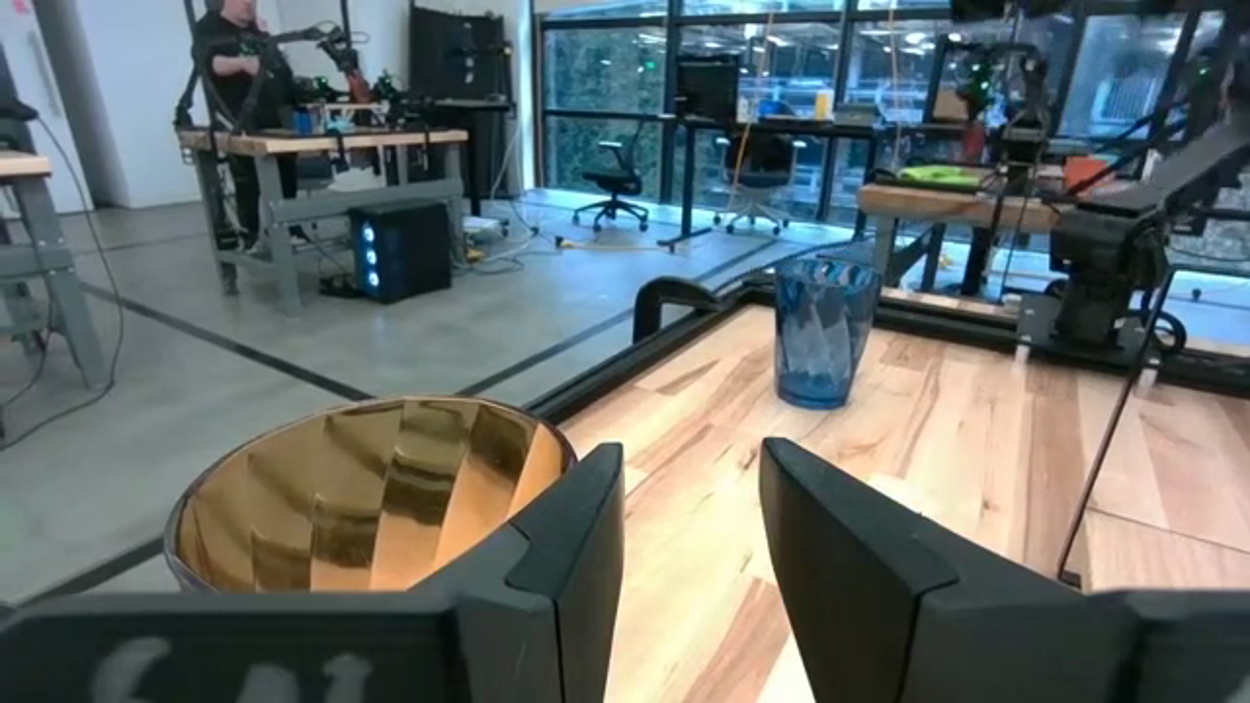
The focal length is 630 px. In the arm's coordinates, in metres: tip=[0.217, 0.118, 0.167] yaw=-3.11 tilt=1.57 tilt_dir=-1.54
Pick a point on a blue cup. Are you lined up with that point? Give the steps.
Blue cup: at (827, 286)
Spot straight below the gripper: below the picture
Offset right in the picture ≈ 0.145 m
Offset up in the picture ≈ 0.385 m
Picture right, in the arm's axes = (cos(yaw), sin(yaw)) = (cos(-3.11), sin(-3.11)) = (-1.000, -0.032)
Picture up, in the arm's axes = (-sin(yaw), cos(yaw)) = (0.032, -1.000)
Move = offset right × picture right + offset up × picture up = 0.145 × (-1.000, -0.032) + 0.385 × (0.032, -1.000) = (-0.133, -0.390) m
Target = tip + move = (0.217, 0.118) + (-0.133, -0.390) = (0.084, -0.272) m
Length of the move = √((-0.133)² + (-0.390)²) = 0.412 m
Lined up (within 0.02 m)? 0.412 ≥ 0.02, so no
